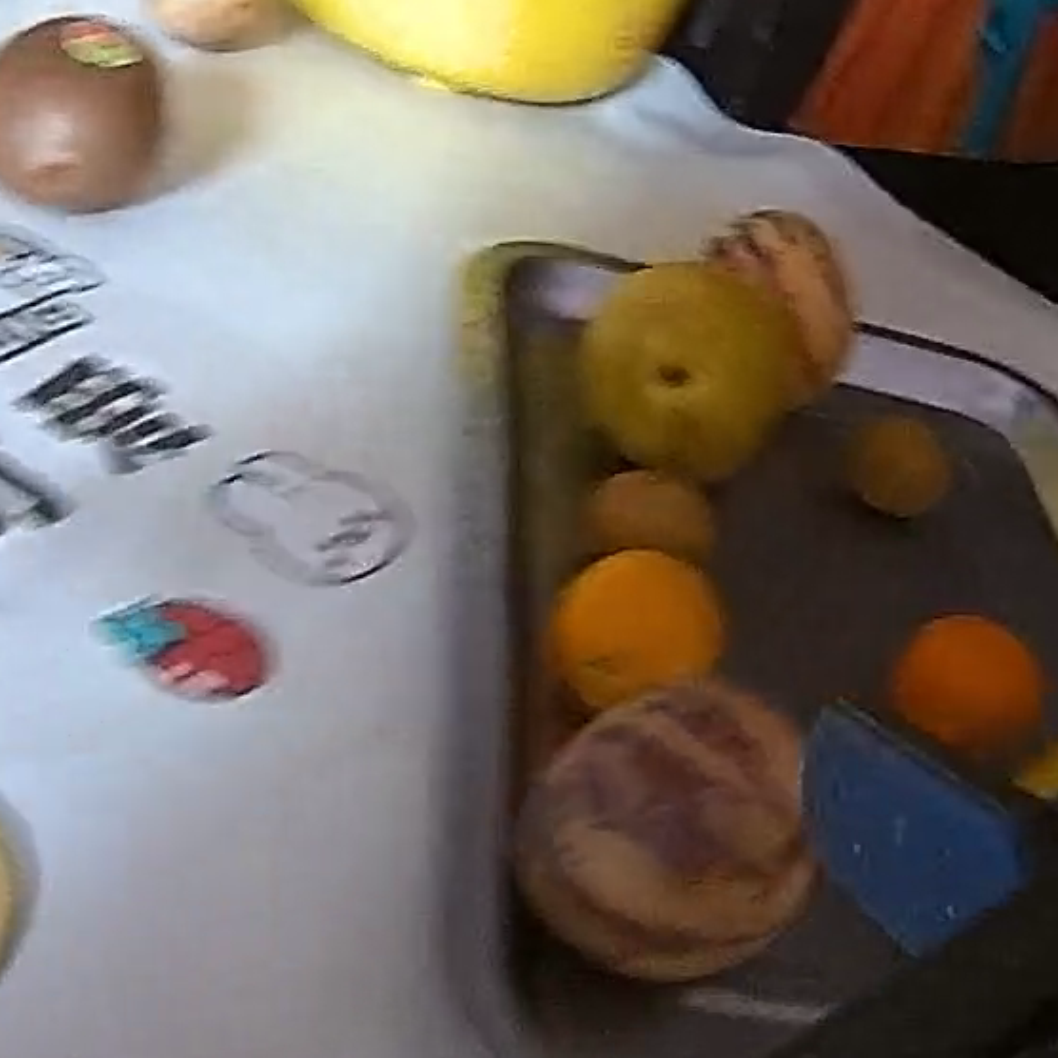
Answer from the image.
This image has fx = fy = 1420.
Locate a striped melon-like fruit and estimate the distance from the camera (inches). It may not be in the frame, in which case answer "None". [665, 828], 8 inches
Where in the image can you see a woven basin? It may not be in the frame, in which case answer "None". None
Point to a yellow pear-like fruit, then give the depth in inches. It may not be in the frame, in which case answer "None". [685, 370], 13 inches
